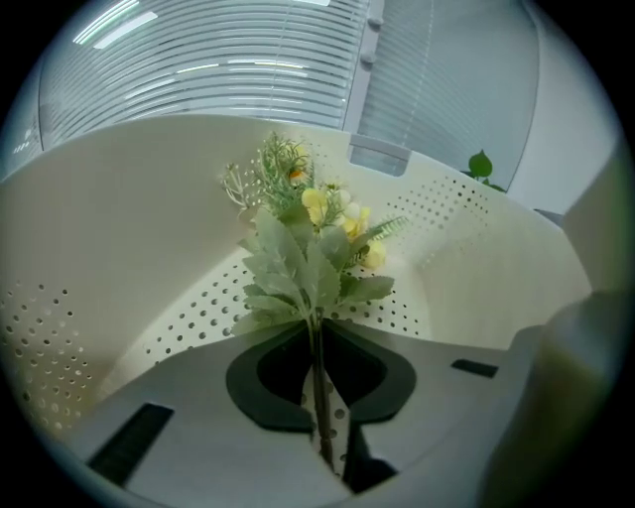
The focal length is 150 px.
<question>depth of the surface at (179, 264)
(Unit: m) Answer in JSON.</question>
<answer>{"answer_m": 0.098}</answer>
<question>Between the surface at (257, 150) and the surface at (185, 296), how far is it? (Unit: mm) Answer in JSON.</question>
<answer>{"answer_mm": 158}</answer>
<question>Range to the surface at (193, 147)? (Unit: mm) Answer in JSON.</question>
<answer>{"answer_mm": 73}</answer>
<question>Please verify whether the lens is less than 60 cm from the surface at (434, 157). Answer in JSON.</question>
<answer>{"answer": true}</answer>
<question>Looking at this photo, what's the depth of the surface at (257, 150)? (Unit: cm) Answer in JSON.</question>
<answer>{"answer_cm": 13.1}</answer>
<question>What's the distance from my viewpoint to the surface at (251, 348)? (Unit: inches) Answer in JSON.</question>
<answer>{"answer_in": 2.5}</answer>
